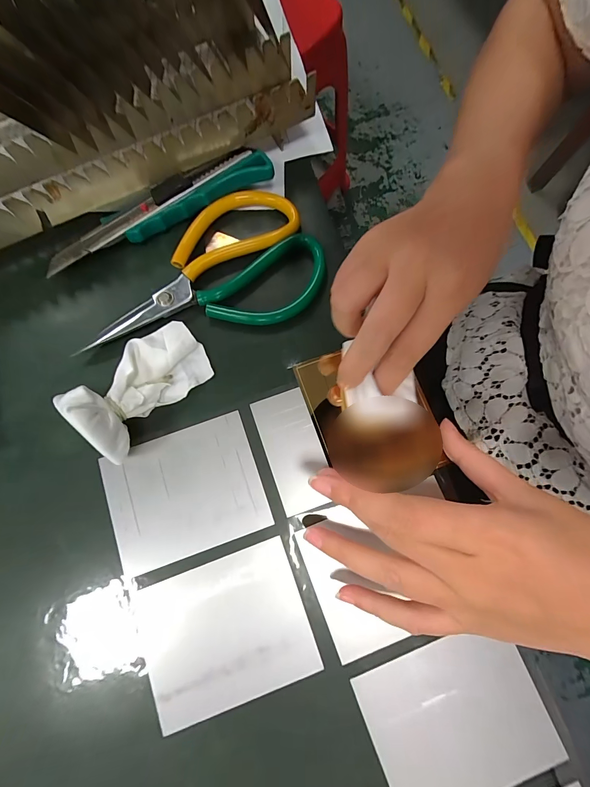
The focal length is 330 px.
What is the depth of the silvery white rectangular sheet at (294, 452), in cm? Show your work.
Opposite edges: (275, 395), (313, 509)
Physical size ≈ 8.2 cm
Size in pixels = √((313 - 275)² + (509 - 395)²) = 120 px
Depth = focal length · physical size / size in pixels = 330 · 8.2 / 120 = 22.5 cm
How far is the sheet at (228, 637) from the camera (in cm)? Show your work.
Opposite edges: (145, 666), (303, 604)
Physical size ≈ 10.7 cm
Size in pixels = √((303 - 145)² + (666 - 604)²) = 170 px
Depth = focal length · physical size / size in pixels = 330 · 10.7 / 170 = 20.8 cm
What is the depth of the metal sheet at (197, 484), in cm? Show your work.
Opposite edges: (111, 520), (257, 468)
Physical size ≈ 10.4 cm
Size in pixels = √((257 - 111)² + (520 - 468)²) = 155 px
Depth = focal length · physical size / size in pixels = 330 · 10.4 / 155 = 22.1 cm
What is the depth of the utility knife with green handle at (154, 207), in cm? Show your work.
Opposite edges: (50, 261), (268, 157)
Physical size ≈ 18.4 cm
Size in pixels = √((268 - 50)² + (261 - 157)²) = 242 px
Depth = focal length · physical size / size in pixels = 330 · 18.4 / 242 = 25.1 cm
